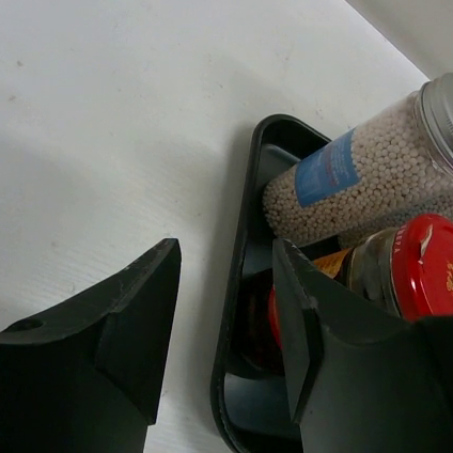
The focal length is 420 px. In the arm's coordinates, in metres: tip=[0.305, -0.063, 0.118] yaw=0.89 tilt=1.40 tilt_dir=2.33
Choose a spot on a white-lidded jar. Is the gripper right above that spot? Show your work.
White-lidded jar: at (434, 142)
Where the gripper would land: (115, 305)
Gap right in the picture ~ 0.099 m
Gap up in the picture ~ 0.066 m
Picture right, in the arm's axes = (cos(yaw), sin(yaw)) = (cos(0.89), sin(0.89)) = (0.629, 0.777)
Picture up, in the arm's axes = (-sin(yaw), cos(yaw)) = (-0.777, 0.629)
Move = gap right * picture right + gap up * picture up = 0.099 * (0.629, 0.777) + 0.066 * (-0.777, 0.629) = (0.011, 0.118) m
Goal = tip + move = (0.305, -0.063) + (0.011, 0.118) = (0.316, 0.055) m
Length of the move = sqrt(0.011**2 + 0.118**2) = 0.119 m
Lined up (within 0.02 m)? 0.119 >= 0.02, so no
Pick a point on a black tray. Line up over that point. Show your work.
Black tray: at (249, 400)
Where the gripper would land: (115, 305)
Gap right in the picture ~ 0.091 m
Gap up in the picture ~ -0.045 m
Picture right, in the arm's axes = (cos(yaw), sin(yaw)) = (cos(0.89), sin(0.89)) = (0.629, 0.777)
Picture up, in the arm's axes = (-sin(yaw), cos(yaw)) = (-0.777, 0.629)
Move = gap right * picture right + gap up * picture up = 0.091 * (0.629, 0.777) + (-0.045) * (-0.777, 0.629) = (0.092, 0.042) m
Goal = tip + move = (0.305, -0.063) + (0.092, 0.042) = (0.397, -0.021) m
Length of the move = sqrt(0.092**2 + 0.042**2) = 0.101 m
Lined up already (within 0.02 m)? 0.101 >= 0.02, so no
